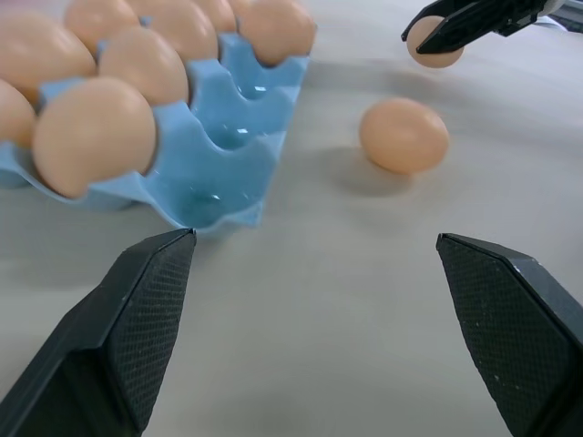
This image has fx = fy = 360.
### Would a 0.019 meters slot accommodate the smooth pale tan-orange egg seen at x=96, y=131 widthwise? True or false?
false

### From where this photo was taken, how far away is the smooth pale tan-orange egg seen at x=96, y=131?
0.119 meters from the camera.

